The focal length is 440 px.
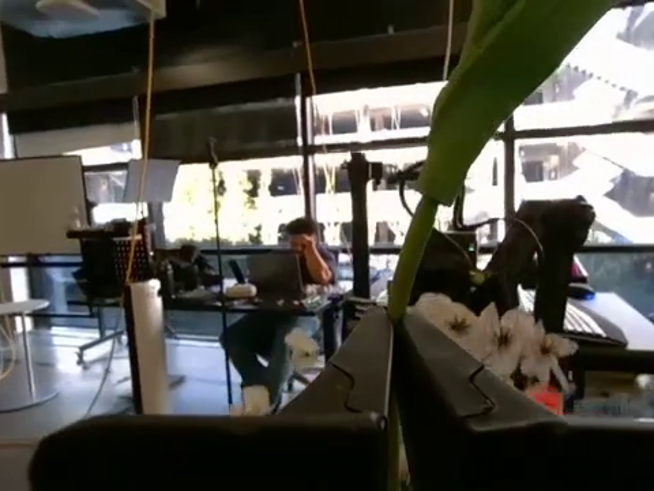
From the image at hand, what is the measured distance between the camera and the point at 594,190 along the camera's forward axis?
9.797 ft

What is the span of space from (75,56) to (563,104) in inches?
160.73

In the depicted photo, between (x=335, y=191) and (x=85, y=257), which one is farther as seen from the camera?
(x=335, y=191)

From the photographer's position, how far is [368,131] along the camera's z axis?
3468 mm

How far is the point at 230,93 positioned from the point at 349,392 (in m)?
3.96

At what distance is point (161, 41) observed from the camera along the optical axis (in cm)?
377.6

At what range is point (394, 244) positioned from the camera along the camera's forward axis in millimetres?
3030

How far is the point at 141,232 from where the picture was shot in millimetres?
2339

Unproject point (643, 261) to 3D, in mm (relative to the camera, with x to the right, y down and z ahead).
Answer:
(2199, 109, 2906)

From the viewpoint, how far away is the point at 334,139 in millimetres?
3558

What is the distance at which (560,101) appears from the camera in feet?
9.83

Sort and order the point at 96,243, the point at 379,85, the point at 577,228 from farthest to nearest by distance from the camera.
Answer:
1. the point at 379,85
2. the point at 96,243
3. the point at 577,228

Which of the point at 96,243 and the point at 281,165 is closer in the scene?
the point at 96,243

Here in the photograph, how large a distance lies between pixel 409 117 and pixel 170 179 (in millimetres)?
1992

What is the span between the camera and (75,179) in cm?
379.5

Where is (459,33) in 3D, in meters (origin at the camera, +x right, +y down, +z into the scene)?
(0.935, -1.486, 3.043)

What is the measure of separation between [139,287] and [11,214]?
229.3 cm

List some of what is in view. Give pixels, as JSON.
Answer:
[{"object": "broad leaf", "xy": [514, 56]}]
